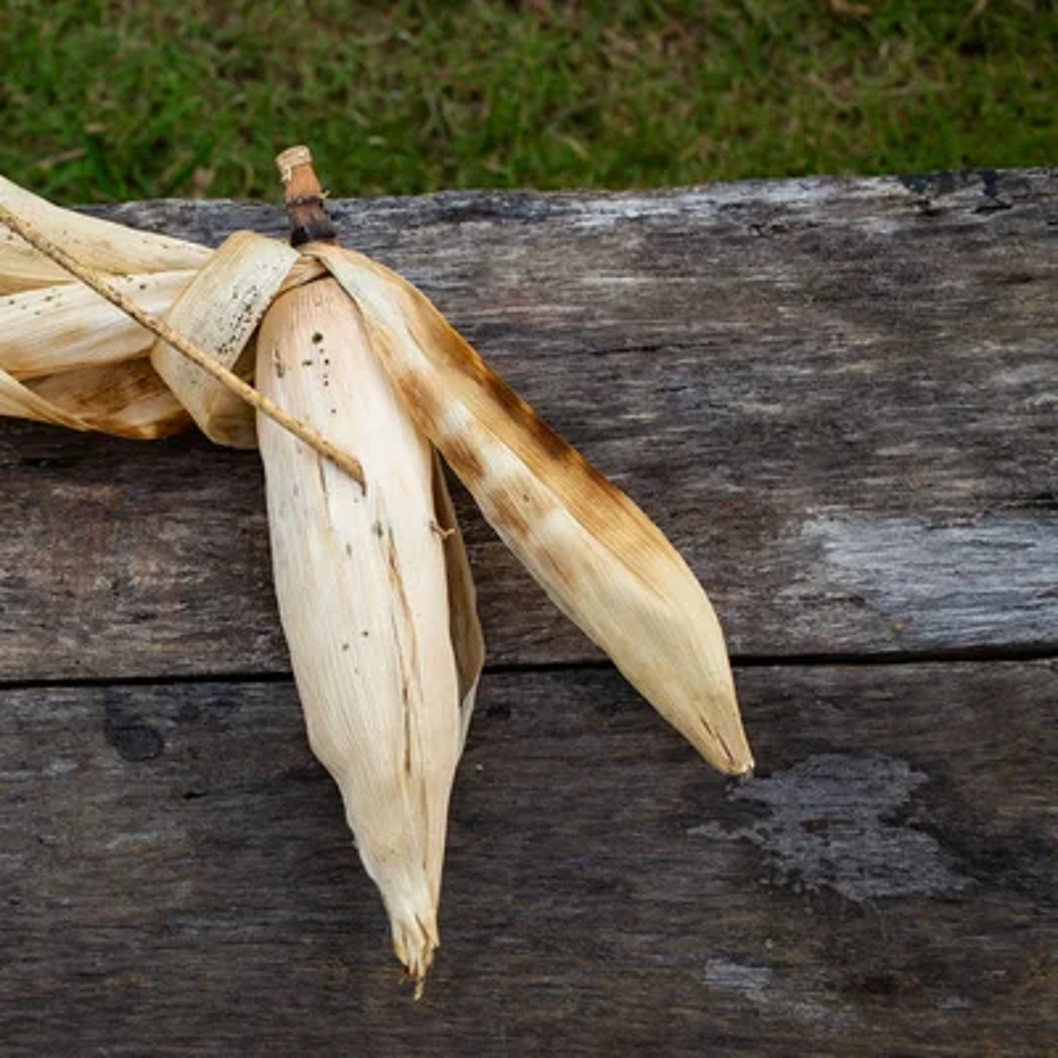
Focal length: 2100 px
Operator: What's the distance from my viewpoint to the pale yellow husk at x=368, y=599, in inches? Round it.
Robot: Roughly 25 inches.
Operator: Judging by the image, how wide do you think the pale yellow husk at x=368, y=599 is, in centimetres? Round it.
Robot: Looks like 6 centimetres.
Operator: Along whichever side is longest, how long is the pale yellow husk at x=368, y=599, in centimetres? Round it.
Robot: Looks like 21 centimetres.
